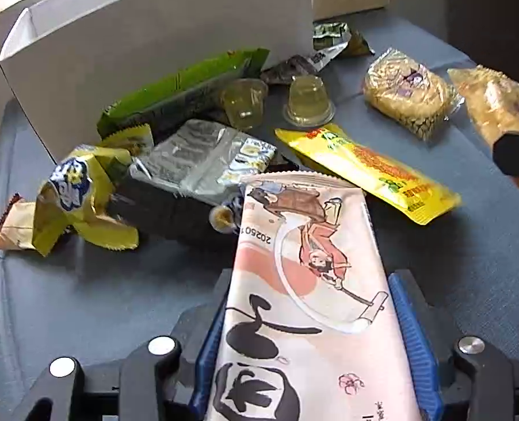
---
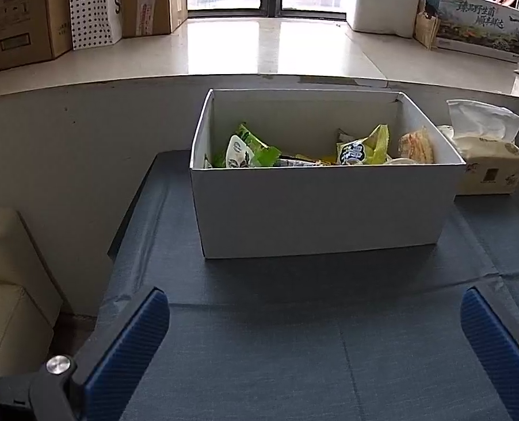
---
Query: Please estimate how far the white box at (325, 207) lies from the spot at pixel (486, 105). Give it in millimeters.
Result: Somewhere around 317 millimeters.
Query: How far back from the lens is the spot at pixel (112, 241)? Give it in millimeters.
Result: Somewhere near 721 millimeters.
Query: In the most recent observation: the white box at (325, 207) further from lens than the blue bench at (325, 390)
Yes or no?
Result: yes
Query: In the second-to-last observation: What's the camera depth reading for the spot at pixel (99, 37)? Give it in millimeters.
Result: 233 millimeters from the camera.
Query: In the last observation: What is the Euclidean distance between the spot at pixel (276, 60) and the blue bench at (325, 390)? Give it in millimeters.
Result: About 506 millimeters apart.
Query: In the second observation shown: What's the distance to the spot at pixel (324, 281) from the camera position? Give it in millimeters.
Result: Maybe 370 millimeters.
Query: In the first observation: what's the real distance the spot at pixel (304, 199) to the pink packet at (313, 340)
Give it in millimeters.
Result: About 75 millimeters.
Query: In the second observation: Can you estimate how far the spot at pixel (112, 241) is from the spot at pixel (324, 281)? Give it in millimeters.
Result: It's about 524 millimeters.
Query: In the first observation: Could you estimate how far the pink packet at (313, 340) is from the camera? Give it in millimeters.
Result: Approximately 96 millimeters.
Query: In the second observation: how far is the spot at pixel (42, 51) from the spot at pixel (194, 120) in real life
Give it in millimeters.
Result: Somewhere around 451 millimeters.
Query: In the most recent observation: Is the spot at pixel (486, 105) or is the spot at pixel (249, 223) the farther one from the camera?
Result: The spot at pixel (486, 105), it's more distant.
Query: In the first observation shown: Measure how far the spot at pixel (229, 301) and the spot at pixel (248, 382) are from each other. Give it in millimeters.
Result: Roughly 28 millimeters in a straight line.
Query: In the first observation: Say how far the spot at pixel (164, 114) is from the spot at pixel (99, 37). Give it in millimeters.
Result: They're about 85 millimeters apart.
